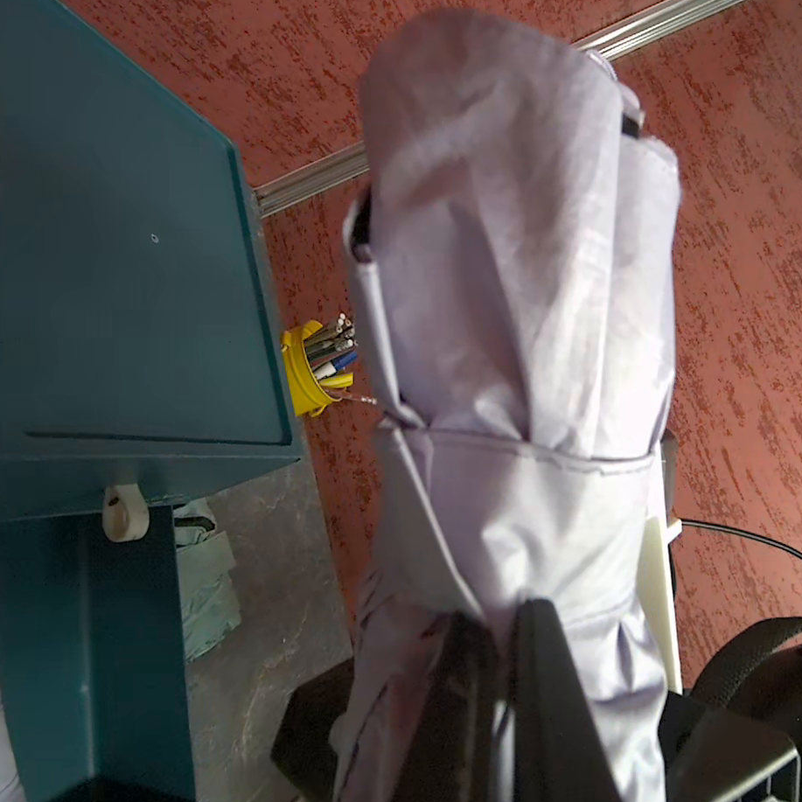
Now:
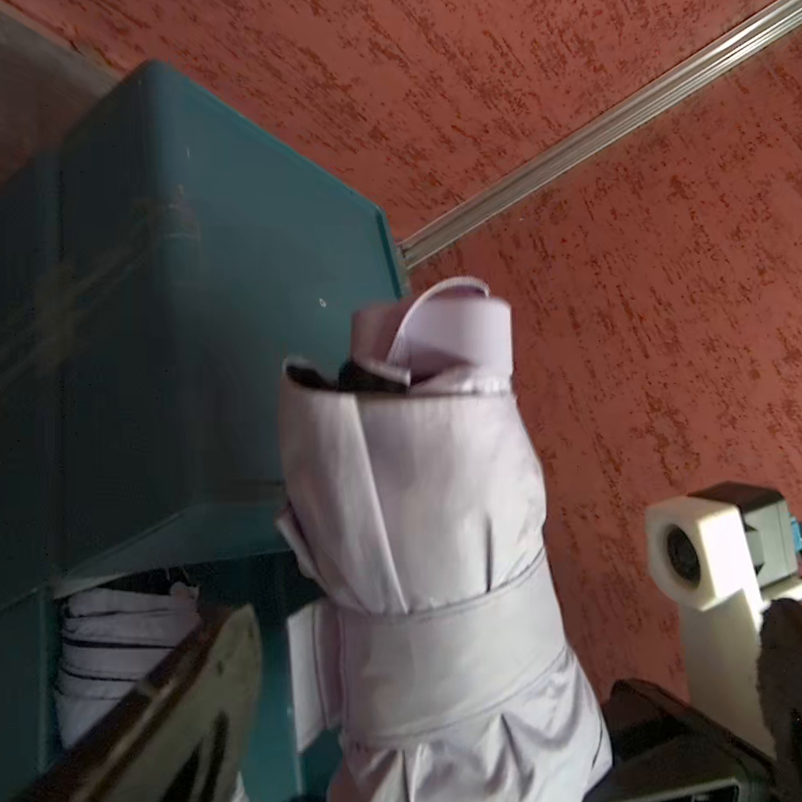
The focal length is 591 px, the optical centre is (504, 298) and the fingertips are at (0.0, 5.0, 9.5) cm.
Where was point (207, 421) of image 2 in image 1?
out of view
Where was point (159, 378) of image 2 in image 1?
out of view
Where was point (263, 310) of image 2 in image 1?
[75, 237]
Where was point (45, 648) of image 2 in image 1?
out of view
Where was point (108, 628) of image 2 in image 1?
out of view
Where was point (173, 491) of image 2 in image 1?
out of view
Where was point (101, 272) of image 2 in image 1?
out of view
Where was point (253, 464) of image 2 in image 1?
[56, 412]
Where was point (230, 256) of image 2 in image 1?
[37, 170]
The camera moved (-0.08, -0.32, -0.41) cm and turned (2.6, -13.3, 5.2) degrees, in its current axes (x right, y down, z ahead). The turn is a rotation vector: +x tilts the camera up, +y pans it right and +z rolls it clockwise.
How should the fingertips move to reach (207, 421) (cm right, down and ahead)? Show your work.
Same point in image 1: out of view, so can't triangulate
Depth by eye ≈ 21.6 cm
Right of the camera ≈ -10.9 cm
Down from the camera ≈ 4.2 cm
Offset = (right, down, depth) − fingertips = (-10.9, 4.2, 21.6) − (0.0, 5.0, 9.5) = (-10.9, -0.8, 12.1) cm
Between the fingers? no
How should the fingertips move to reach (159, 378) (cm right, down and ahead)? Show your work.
Same point in image 1: out of view, so can't triangulate
Depth by eye ≈ 21.6 cm
Right of the camera ≈ -12.6 cm
Down from the camera ≈ 2.7 cm
Offset = (right, down, depth) − fingertips = (-12.6, 2.7, 21.6) − (0.0, 5.0, 9.5) = (-12.6, -2.3, 12.1) cm
Between the fingers? no
